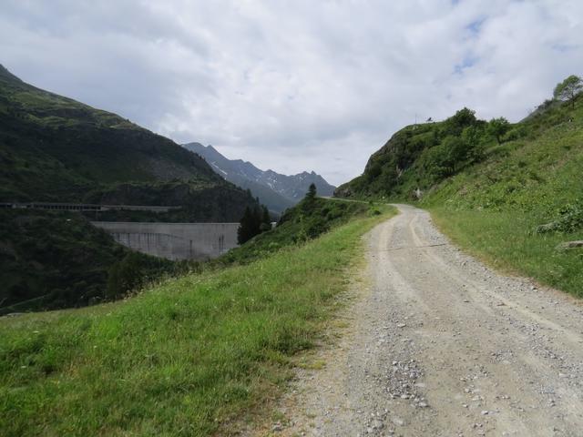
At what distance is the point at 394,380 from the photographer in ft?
16.4

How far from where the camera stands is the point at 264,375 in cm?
515

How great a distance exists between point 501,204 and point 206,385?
25.7 metres

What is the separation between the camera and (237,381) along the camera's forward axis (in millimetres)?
4871

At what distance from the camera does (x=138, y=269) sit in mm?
68062

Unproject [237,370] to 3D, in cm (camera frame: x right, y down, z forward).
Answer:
(-81, 228, 514)

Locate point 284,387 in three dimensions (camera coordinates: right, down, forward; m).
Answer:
(-0.10, 2.41, 4.91)

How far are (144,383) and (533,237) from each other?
1452 centimetres

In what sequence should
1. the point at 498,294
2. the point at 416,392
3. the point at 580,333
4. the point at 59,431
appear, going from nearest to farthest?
the point at 59,431
the point at 416,392
the point at 580,333
the point at 498,294

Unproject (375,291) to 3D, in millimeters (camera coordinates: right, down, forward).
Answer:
(2442, 2125, 9969)

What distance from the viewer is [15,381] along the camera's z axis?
504cm

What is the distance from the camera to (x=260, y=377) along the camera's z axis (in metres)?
5.03

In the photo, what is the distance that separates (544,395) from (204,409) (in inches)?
171

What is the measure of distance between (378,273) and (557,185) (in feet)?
50.8

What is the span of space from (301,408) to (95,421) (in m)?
2.43

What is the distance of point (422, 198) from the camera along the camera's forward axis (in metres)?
55.4

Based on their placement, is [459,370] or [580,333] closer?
[459,370]

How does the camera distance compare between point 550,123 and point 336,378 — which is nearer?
point 336,378

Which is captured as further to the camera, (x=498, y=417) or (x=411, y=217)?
(x=411, y=217)

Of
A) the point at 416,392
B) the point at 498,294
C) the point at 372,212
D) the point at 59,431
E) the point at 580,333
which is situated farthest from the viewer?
the point at 372,212

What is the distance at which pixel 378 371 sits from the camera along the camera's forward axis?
5.28 meters

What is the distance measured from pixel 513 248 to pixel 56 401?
13.9 meters

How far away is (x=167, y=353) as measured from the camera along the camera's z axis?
225 inches
